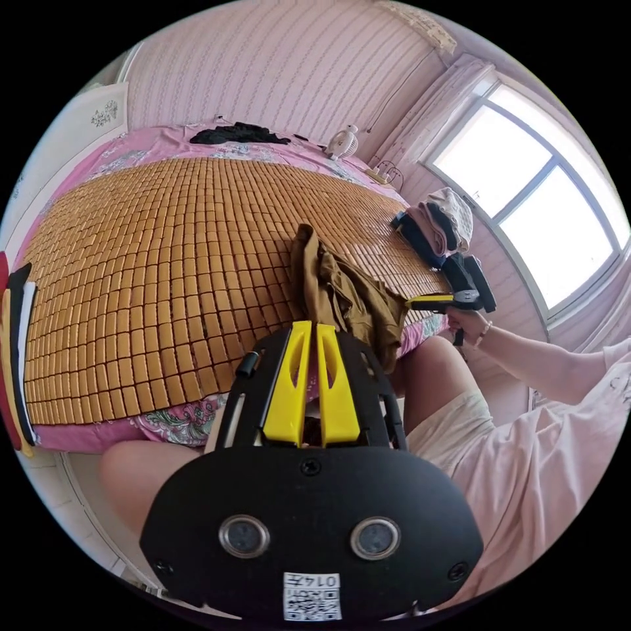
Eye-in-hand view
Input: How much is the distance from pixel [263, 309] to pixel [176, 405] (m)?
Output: approx. 0.227 m
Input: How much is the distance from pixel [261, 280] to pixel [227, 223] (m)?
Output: approx. 0.201 m
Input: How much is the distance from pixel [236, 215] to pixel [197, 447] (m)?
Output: approx. 0.541 m
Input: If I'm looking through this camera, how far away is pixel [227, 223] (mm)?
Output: approx. 400 mm
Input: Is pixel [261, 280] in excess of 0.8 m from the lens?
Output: no
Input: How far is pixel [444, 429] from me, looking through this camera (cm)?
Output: approx. 29.8 cm
